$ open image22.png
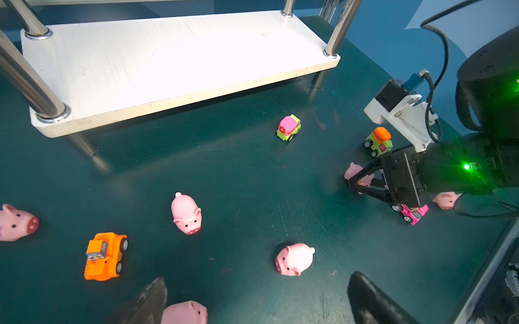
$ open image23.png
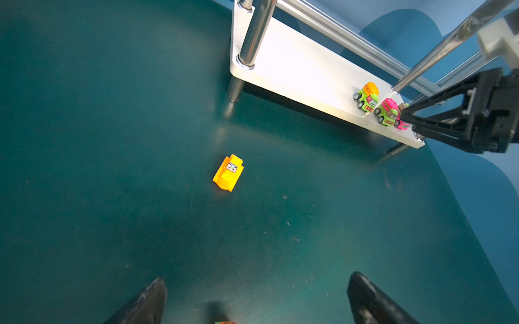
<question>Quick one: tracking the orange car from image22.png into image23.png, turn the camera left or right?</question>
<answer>Right.</answer>
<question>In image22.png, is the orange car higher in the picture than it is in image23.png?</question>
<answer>No.</answer>
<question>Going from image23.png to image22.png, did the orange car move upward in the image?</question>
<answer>No.</answer>
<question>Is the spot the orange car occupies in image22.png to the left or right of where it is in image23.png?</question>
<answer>Left.</answer>
